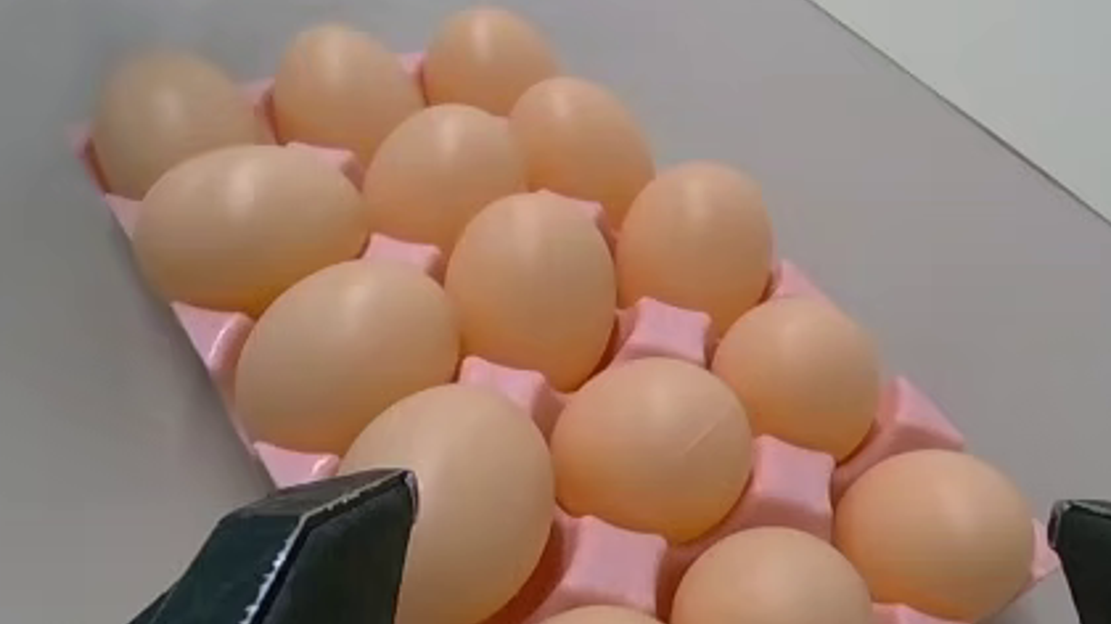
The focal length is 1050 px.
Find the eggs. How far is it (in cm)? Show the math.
Location: (533, 284)
Endpoints: (451, 254), (614, 308)
Size in pixels = sqrt((614 - 451)^2 + (308 - 254)^2) = 172 px
Actual size ≈ 3.9 cm
Depth = focal length * actual size / size in pixels = 1050 * 3.9 / 172 = 23.8 cm
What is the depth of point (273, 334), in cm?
21.1
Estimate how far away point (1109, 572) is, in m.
0.092
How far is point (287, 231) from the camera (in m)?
0.234
